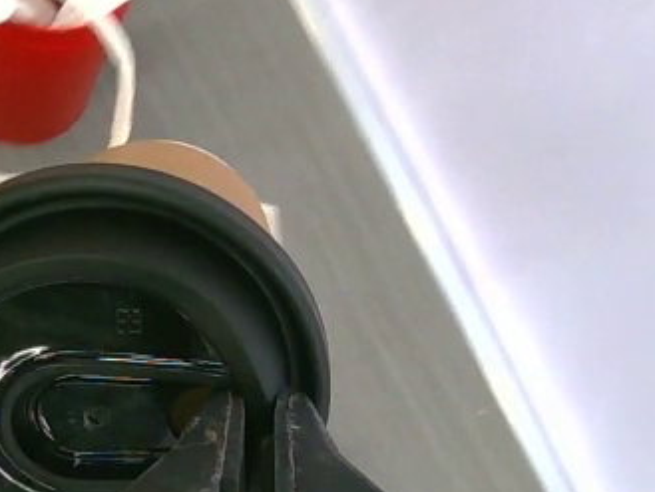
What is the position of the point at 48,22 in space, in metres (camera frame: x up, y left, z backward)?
(0.124, 0.155, -0.434)

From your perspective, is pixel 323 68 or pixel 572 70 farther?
pixel 323 68

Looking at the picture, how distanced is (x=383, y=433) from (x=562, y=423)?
169 millimetres

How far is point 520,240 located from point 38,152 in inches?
14.19

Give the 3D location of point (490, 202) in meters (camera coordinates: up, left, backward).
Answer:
(0.033, -0.127, -0.625)

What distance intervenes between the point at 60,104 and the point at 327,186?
0.714 ft

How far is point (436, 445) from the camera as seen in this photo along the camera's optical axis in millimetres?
603

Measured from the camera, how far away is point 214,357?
0.452ft

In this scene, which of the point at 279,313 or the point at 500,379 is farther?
the point at 500,379

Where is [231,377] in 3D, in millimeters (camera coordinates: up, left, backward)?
(-23, 17, -135)

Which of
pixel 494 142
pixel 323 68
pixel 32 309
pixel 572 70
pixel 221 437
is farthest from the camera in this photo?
pixel 323 68

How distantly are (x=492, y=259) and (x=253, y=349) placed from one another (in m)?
0.53

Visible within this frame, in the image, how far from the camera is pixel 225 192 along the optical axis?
17.5 cm

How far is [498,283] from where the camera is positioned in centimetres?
65.3

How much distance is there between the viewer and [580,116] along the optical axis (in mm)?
534

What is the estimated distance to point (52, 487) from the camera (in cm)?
14.3

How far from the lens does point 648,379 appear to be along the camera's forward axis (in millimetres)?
569

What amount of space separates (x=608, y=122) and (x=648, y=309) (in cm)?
13.2

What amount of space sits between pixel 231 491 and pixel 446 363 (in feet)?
1.78

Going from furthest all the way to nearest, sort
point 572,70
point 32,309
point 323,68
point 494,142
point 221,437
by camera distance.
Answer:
point 323,68 > point 494,142 > point 572,70 > point 32,309 > point 221,437

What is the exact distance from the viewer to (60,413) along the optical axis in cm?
14.1

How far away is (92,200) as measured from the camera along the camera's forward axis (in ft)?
0.45

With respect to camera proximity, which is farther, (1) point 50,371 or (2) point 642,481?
(2) point 642,481
